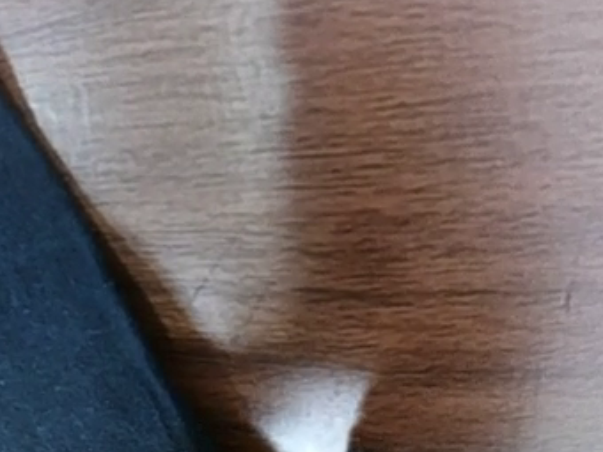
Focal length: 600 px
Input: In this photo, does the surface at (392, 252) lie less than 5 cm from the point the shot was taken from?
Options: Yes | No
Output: No
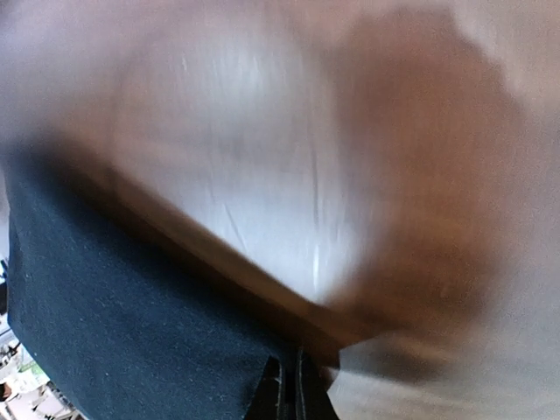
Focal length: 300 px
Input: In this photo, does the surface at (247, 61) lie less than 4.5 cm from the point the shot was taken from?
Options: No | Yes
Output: No
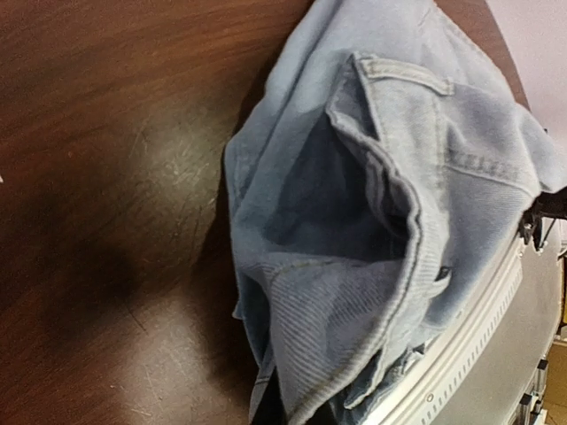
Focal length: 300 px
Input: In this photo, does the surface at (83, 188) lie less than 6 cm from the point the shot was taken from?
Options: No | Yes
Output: No
